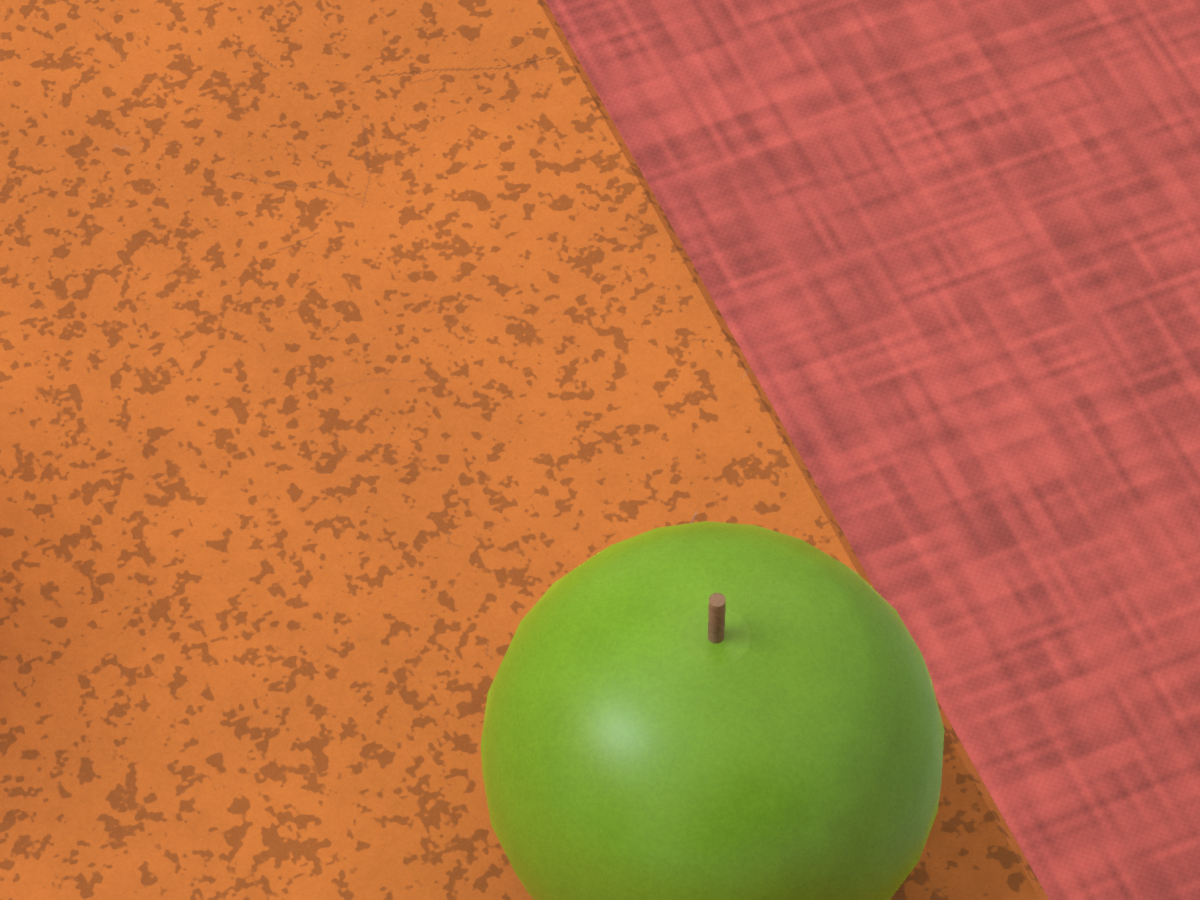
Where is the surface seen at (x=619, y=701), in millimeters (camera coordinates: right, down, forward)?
(3, 38, 608)

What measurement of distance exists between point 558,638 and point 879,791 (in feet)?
0.178

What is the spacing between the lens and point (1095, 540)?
145.4 cm

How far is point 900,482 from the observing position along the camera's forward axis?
4.821 ft

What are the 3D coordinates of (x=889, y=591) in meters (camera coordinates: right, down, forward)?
(0.103, 0.050, 1.442)

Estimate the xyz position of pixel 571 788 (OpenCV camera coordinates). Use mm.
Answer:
(-4, 51, 610)

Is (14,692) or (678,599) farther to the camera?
(14,692)

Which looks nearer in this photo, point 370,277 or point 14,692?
point 14,692

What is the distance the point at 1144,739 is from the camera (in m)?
1.406

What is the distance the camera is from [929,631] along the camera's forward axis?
143.2cm

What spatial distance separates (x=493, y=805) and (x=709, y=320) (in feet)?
0.439

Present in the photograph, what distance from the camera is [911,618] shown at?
1435 millimetres

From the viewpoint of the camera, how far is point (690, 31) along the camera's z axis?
5.236 ft

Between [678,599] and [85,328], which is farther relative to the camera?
[85,328]

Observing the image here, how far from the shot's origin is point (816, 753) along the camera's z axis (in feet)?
1.988

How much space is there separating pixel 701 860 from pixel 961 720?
2.670 ft

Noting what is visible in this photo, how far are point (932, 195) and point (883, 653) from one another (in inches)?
37.01

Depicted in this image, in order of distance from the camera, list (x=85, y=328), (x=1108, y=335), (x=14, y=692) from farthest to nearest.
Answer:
(x=1108, y=335), (x=85, y=328), (x=14, y=692)

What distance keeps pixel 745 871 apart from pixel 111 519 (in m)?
0.155

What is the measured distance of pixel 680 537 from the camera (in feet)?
2.063

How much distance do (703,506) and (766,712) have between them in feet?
0.347

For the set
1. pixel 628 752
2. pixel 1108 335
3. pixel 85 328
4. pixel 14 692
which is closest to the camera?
pixel 628 752

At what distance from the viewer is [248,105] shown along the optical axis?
0.760 m
